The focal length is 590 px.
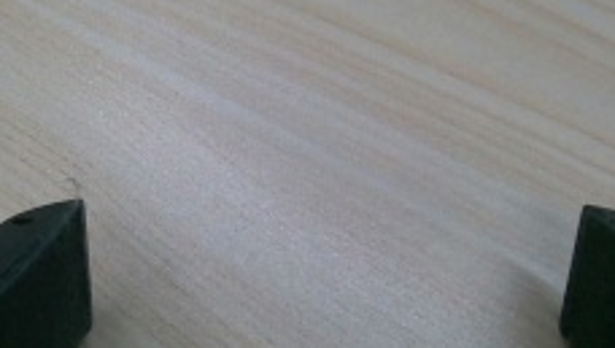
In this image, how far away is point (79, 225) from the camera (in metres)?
0.078

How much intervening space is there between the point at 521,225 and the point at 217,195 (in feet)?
0.191

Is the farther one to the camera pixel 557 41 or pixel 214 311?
pixel 557 41

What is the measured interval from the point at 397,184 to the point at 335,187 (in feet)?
0.040

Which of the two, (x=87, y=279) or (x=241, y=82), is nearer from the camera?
(x=87, y=279)

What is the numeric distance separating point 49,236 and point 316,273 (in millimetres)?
50

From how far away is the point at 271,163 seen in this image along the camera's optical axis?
0.384ft

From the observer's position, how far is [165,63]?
128 millimetres

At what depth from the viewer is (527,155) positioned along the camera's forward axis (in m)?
0.121

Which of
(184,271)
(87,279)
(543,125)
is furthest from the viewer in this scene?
(543,125)

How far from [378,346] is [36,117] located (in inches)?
3.25

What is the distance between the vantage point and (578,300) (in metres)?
0.090

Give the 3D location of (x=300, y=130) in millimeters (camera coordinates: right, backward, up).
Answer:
(-2, -121, 9)

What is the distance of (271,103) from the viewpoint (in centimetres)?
12.4

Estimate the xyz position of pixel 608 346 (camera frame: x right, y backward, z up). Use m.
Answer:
(0.041, -0.082, -0.024)

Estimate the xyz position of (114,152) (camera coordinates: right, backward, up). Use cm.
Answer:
(-3.9, -11.6, 0.4)

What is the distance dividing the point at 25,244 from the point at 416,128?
81 mm

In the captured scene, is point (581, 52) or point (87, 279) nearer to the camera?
point (87, 279)

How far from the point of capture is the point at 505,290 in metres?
0.107

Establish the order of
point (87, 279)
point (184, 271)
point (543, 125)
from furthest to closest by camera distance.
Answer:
point (543, 125)
point (184, 271)
point (87, 279)

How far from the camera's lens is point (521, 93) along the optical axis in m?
0.129

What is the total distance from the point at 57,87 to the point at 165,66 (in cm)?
2.4

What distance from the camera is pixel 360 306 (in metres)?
0.103
